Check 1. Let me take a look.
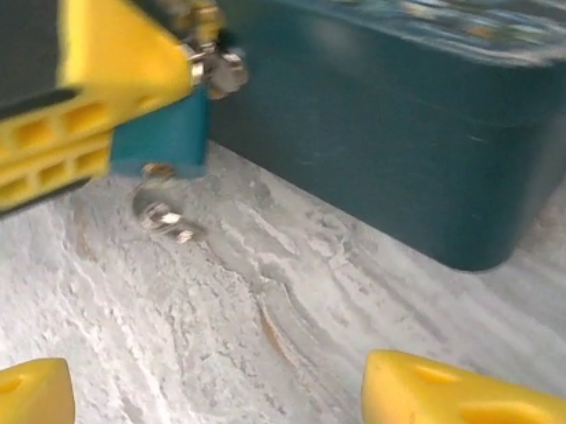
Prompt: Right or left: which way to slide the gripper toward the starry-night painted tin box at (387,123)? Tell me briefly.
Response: Right, judging by the image.

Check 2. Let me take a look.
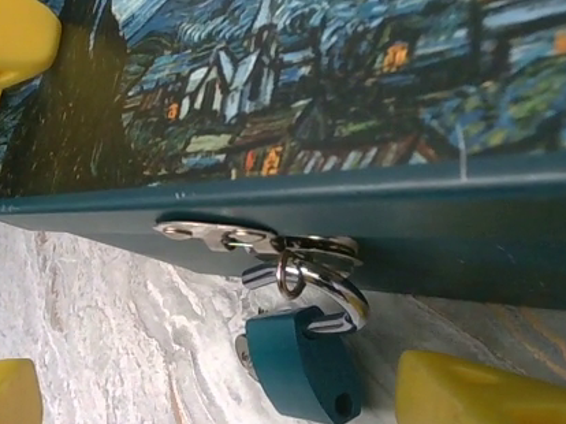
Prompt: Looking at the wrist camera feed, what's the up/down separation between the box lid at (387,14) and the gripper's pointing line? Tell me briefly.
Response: Around 0.064 m up, I think.

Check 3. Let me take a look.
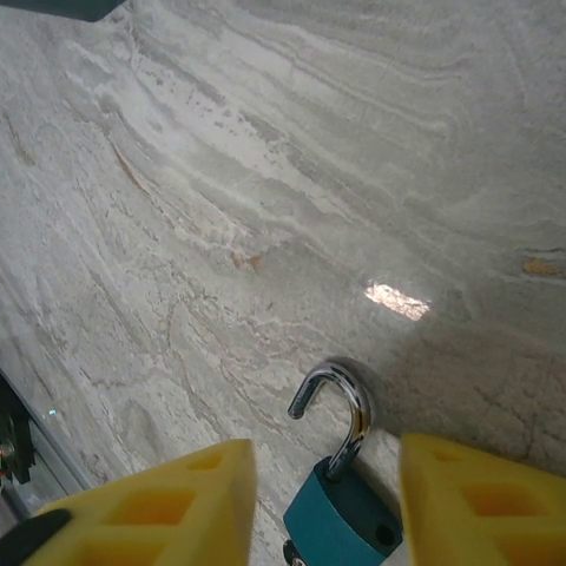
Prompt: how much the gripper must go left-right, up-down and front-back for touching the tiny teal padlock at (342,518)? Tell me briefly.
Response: It needs 0.003 m right, 0.017 m down and 0.001 m back.

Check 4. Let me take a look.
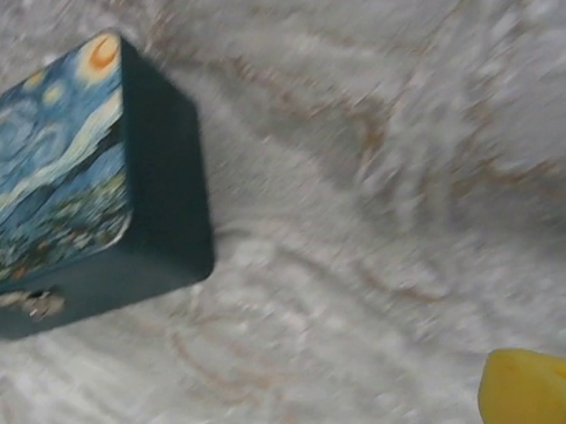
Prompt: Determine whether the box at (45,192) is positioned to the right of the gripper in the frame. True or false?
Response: False

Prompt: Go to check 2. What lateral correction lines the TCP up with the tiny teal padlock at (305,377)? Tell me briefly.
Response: Looks like 0.017 m right.

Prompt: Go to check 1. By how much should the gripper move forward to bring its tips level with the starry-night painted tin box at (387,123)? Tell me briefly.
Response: Roughly 0.048 m ahead of the tips.

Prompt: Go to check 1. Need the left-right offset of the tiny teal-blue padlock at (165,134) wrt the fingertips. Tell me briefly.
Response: Around 0.013 m left.

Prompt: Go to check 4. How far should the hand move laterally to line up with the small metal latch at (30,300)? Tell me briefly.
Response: My estimate is 0.094 m left.

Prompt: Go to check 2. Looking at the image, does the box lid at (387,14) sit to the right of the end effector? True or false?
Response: True

